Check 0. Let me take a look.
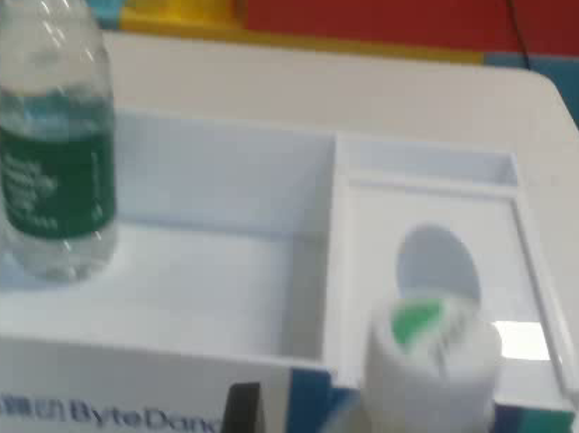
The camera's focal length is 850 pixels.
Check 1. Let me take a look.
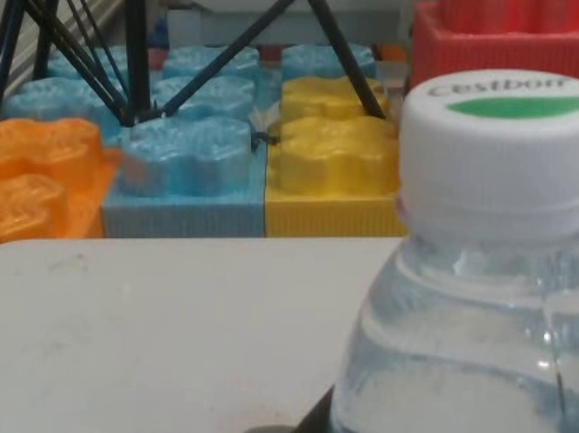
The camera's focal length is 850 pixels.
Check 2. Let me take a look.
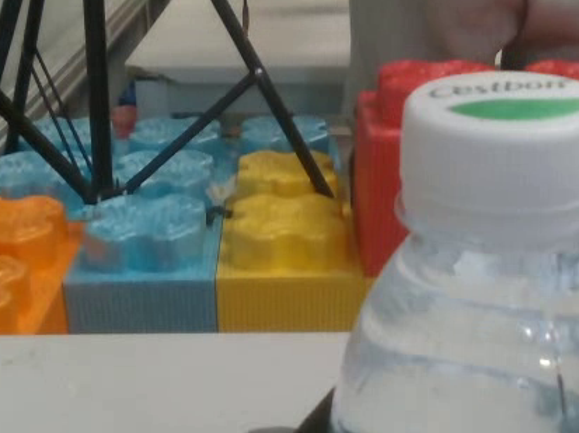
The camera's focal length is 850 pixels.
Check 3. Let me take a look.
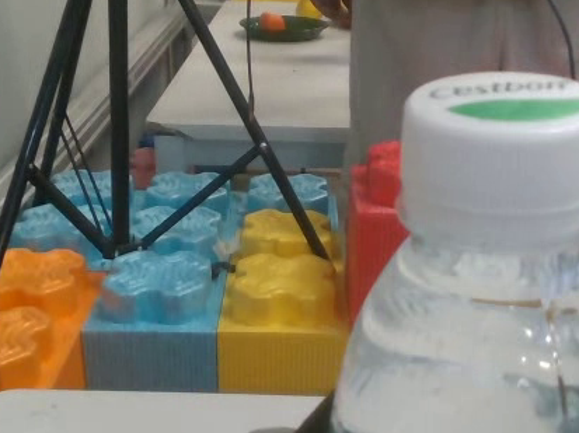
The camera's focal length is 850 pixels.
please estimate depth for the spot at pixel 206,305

985mm

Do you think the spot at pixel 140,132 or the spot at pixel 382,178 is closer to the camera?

the spot at pixel 382,178

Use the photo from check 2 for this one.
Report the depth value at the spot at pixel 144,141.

1114mm

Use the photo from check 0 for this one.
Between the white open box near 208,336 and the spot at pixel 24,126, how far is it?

145mm

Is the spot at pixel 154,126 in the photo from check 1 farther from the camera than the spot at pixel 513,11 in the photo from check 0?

no

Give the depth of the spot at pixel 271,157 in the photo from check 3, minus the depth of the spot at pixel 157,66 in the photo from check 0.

298mm

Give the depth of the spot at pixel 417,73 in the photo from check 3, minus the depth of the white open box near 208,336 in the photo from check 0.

553mm

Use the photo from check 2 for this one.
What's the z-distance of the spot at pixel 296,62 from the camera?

1308mm

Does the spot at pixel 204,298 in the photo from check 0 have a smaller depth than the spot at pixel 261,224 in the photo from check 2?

yes

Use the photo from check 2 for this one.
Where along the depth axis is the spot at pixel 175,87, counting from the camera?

1284mm

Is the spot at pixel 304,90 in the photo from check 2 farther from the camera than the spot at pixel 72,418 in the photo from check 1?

yes

